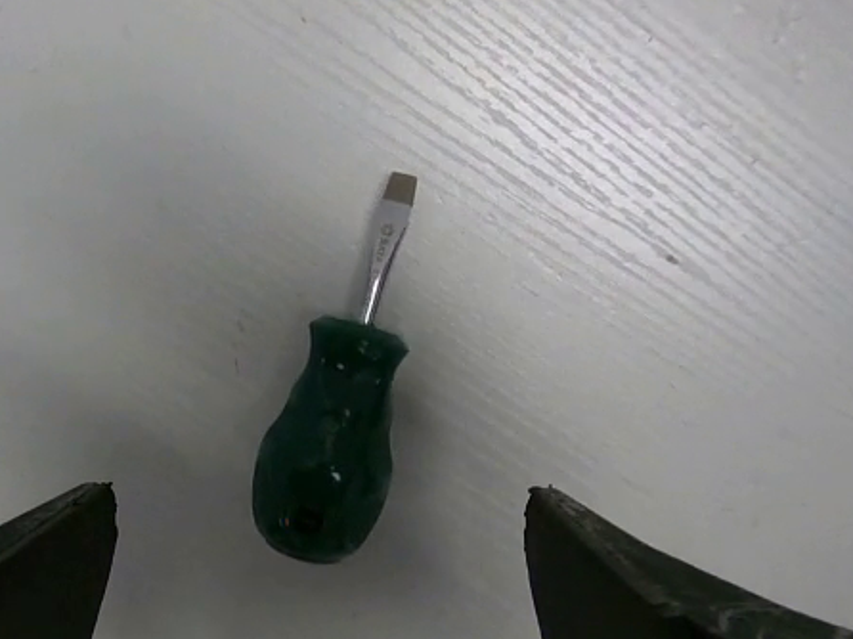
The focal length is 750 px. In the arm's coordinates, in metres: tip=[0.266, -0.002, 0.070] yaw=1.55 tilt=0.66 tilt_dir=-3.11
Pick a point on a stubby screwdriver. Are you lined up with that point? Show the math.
Stubby screwdriver: pixel (333, 446)
Going straight down, the gripper lands at: (325, 463)
Gap right in the image ≈ 0.002 m
Gap up in the image ≈ 0.003 m
Image right, in the arm's axes = (cos(yaw), sin(yaw)) = (cos(1.55), sin(1.55)) = (0.021, 1.000)
Image up, in the arm's axes = (-sin(yaw), cos(yaw)) = (-1.000, 0.021)
Move = gap right · image right + gap up · image up = 0.002 · (0.021, 1.000) + 0.003 · (-1.000, 0.021) = (-0.003, 0.002) m
New position = tip + move = (0.266, -0.002) + (-0.003, 0.002) = (0.263, 0.000) m
Length of the move = √((-0.003)² + 0.002²) = 0.004 m
Lined up (within 0.02 m)? 0.004 < 0.02, so yes
